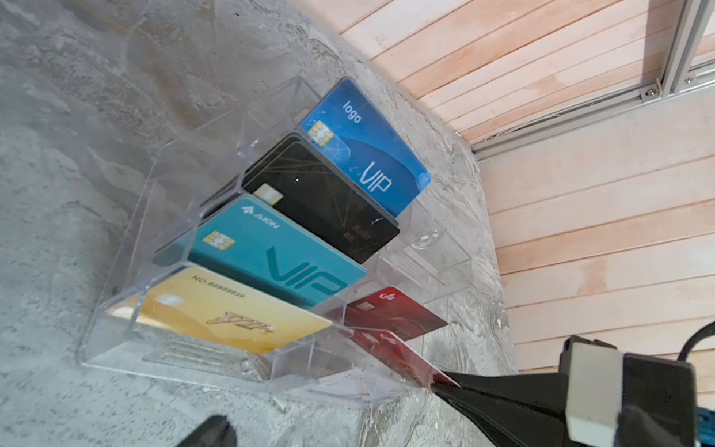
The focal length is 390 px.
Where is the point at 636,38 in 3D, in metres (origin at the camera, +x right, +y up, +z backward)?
(0.434, 0.269, -0.532)

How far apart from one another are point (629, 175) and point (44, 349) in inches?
32.88

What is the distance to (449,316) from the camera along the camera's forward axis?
0.485 m

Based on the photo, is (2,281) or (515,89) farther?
(515,89)

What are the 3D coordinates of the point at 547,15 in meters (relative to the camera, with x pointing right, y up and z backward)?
(0.248, 0.255, -0.465)

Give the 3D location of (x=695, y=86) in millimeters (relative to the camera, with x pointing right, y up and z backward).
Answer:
(612, 233, -604)

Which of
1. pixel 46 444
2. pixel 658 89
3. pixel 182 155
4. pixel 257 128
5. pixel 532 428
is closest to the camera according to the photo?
pixel 46 444

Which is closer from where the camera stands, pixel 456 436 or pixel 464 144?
pixel 456 436

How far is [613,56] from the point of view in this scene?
0.572m

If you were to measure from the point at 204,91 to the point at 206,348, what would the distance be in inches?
5.60

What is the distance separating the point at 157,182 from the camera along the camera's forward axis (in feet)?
0.723

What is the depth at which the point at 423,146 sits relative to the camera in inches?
21.39

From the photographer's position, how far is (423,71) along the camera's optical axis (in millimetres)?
553

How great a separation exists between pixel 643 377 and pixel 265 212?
168 millimetres

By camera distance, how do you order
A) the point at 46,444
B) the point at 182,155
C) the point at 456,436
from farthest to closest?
1. the point at 456,436
2. the point at 182,155
3. the point at 46,444

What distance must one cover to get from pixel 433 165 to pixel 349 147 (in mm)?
377

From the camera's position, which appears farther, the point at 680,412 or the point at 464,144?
the point at 464,144

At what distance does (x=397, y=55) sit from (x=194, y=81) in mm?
322

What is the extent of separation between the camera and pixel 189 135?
0.793 feet

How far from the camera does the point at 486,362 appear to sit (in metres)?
0.569

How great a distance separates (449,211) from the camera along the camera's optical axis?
0.571 meters

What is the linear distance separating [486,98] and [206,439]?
665mm

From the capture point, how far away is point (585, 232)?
0.720 m
